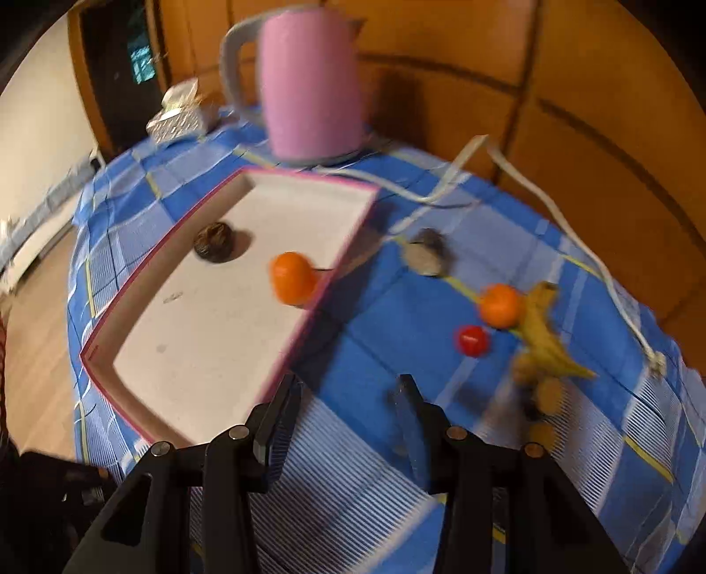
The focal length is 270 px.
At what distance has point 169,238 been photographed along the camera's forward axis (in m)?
0.24

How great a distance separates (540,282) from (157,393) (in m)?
0.37

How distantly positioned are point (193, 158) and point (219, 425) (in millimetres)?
512

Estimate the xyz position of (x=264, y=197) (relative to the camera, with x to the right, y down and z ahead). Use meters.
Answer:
(-0.102, -0.139, 0.310)

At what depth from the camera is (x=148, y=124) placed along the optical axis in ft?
1.42

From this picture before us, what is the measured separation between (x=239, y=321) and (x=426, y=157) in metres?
0.36

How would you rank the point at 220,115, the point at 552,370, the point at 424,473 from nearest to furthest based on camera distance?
1. the point at 424,473
2. the point at 552,370
3. the point at 220,115

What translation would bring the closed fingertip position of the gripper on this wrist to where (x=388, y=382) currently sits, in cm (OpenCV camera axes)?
(3.0, 1.8, 6.4)

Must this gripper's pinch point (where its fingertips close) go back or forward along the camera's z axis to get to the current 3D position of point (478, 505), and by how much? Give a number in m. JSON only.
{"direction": "back", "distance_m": 0.083}

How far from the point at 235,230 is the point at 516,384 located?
12.50 inches

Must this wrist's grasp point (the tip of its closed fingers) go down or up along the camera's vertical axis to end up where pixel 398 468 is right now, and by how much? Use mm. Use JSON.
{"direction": "down", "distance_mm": 73}

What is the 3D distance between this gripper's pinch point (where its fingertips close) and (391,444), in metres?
0.08

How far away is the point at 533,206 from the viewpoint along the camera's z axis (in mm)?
318

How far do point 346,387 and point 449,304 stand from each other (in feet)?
0.38

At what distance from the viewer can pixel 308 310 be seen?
18.6 centimetres

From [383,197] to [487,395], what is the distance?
9.54 inches

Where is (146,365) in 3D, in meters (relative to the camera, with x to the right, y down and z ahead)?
(-0.178, 0.051, 0.189)

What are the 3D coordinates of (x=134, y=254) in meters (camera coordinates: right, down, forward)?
(-0.279, -0.071, 0.271)

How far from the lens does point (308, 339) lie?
0.686 ft

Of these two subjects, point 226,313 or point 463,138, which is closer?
point 226,313

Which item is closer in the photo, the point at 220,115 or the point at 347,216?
the point at 347,216

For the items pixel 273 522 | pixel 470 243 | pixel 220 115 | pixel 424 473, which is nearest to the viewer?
pixel 424 473

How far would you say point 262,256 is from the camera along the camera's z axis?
9.93 inches

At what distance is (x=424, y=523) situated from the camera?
13.6cm

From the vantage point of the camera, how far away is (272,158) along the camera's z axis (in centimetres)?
36.7

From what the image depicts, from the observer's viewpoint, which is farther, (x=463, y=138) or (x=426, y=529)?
(x=463, y=138)

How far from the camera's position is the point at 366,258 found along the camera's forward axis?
9.94 inches
